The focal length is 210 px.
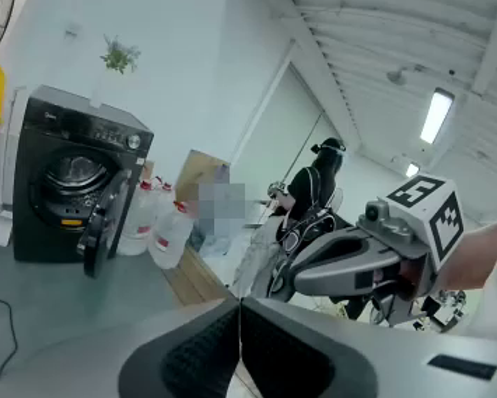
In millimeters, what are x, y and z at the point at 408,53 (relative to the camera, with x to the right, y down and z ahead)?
(1615, -1452, 1600)

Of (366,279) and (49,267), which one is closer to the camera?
(366,279)

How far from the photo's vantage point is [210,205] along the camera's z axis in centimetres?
210.9

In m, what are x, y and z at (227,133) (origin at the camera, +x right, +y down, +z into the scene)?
(-0.237, -0.745, 2.342)

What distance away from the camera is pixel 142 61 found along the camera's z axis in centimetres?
132.6

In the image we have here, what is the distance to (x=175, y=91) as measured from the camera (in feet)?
5.454

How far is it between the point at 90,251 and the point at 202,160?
1.781 m

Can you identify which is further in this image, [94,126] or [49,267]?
[49,267]

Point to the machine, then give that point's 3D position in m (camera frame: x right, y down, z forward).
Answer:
[72,191], at (-0.875, -0.040, 0.861)

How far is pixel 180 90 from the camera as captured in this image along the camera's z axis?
168.0cm

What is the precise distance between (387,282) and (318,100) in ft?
12.876

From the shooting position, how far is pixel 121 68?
89.4 cm

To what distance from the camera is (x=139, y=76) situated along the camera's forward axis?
1.376m

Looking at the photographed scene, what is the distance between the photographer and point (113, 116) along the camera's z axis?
89.8 cm

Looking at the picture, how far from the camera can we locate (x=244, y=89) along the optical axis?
2164 mm

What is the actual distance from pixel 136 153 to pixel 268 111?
2.167m

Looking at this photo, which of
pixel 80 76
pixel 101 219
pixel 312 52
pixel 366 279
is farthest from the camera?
pixel 312 52

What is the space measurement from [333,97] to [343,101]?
0.310 m
